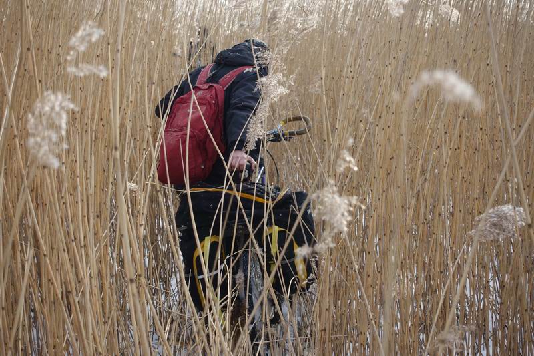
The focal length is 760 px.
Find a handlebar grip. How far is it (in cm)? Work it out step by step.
Position in the image: (299, 130)
Opposite edges: (281, 125), (311, 123)
Size in pixels = sqrt((311 - 281)^2 + (125 - 123)^2) = 30 px
True size: about 12.1 cm
Distance = focal length * true size / size in pixels = 760 * 12.1 / 30 = 306.5 cm
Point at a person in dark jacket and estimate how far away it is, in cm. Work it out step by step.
Position in the image: (233, 157)
Opposite edges: (197, 308), (239, 43)
Size in pixels = sqrt((239 - 197)^2 + (308 - 43)^2) = 268 px
True size: about 111.1 cm
Distance = focal length * true size / size in pixels = 760 * 111.1 / 268 = 315.1 cm
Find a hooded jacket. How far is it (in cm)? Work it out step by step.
Position in the image: (233, 97)
Opposite edges: (212, 182), (239, 44)
Size in pixels = sqrt((239 - 212)^2 + (182 - 44)^2) = 141 px
True size: about 57.7 cm
Distance = focal length * true size / size in pixels = 760 * 57.7 / 141 = 311.0 cm
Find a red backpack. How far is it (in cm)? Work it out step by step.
Position in the image: (199, 131)
Opposite edges: (173, 183), (212, 64)
Size in pixels = sqrt((212 - 173)^2 + (183 - 64)^2) = 125 px
True size: about 50.3 cm
Distance = focal length * true size / size in pixels = 760 * 50.3 / 125 = 305.8 cm
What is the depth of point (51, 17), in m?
2.48
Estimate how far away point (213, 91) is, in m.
3.08
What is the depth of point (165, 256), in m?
3.57
